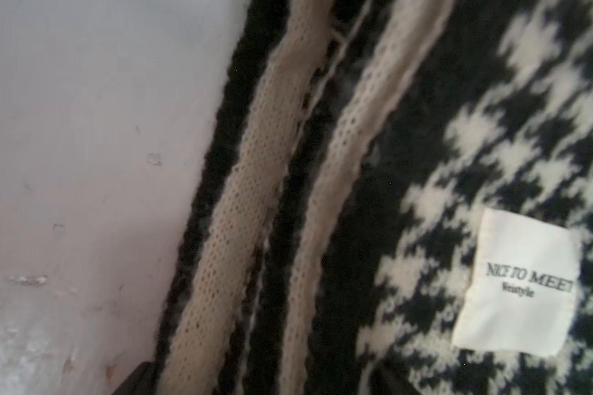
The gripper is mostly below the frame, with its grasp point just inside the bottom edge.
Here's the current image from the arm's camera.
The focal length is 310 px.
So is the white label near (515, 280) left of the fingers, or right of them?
right
